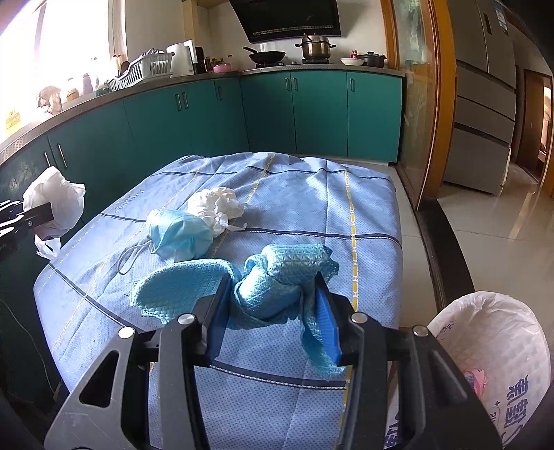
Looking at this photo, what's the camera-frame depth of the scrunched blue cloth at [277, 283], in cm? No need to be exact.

9 centimeters

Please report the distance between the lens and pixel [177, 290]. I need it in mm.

115 millimeters

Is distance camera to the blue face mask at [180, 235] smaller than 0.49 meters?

yep

